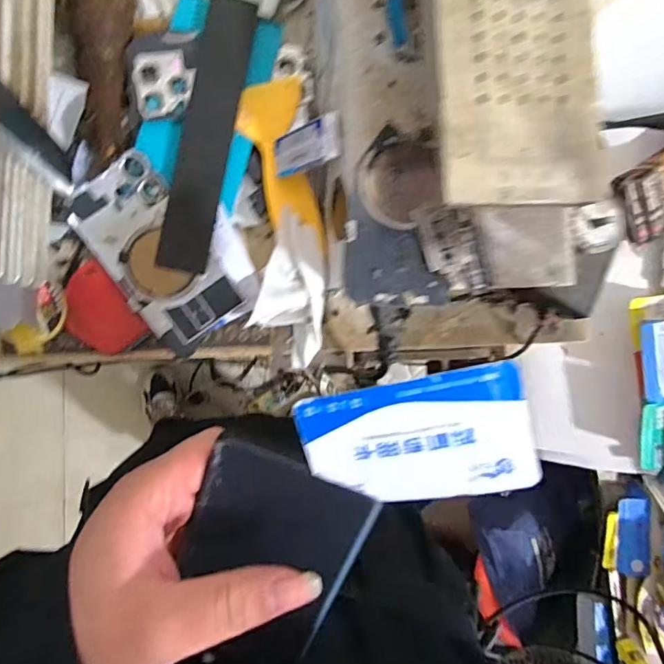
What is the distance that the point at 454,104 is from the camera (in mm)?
224

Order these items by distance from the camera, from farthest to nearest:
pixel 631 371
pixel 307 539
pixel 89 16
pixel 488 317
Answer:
pixel 631 371
pixel 488 317
pixel 89 16
pixel 307 539

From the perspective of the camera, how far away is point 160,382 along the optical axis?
1248 millimetres

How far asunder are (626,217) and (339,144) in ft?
2.395

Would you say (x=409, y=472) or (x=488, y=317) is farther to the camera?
(x=488, y=317)

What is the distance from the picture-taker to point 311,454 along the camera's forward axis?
0.204 metres

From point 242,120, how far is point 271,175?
4.1 centimetres

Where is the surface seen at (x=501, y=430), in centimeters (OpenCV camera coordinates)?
(6.2, 3.6, 19.7)

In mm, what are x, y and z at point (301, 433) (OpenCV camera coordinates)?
(-14, 40, 201)

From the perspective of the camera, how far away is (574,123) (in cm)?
24.0

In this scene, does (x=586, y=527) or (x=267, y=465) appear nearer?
(x=267, y=465)

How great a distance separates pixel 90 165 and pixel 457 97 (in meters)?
0.226

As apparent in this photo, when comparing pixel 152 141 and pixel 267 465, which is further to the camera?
pixel 152 141

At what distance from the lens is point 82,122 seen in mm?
284

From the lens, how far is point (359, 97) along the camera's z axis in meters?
0.270

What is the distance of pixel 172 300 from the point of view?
0.314m

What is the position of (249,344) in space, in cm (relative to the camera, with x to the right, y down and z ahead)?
(-6.1, 0.7, 34.0)

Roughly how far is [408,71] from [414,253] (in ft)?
0.347

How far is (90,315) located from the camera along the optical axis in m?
0.306

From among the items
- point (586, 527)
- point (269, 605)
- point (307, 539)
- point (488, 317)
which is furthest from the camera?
point (586, 527)

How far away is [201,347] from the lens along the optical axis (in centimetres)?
32.7

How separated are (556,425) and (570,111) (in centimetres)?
80.5

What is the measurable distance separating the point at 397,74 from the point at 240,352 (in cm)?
20.4
